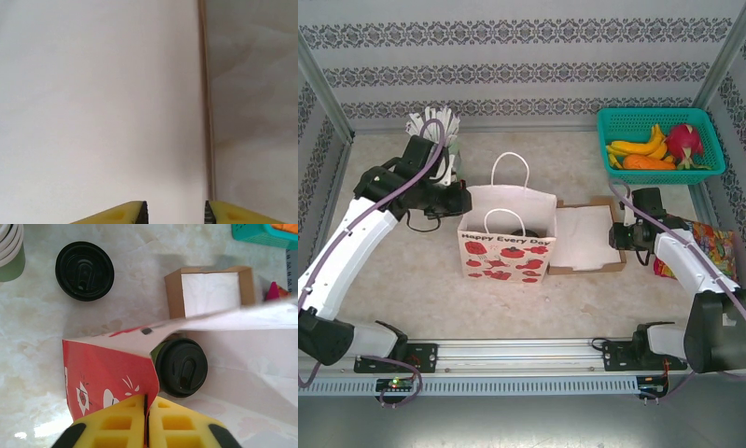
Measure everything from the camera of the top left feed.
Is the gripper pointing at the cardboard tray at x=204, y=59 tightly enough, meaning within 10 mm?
no
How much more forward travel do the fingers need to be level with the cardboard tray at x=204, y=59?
85 mm
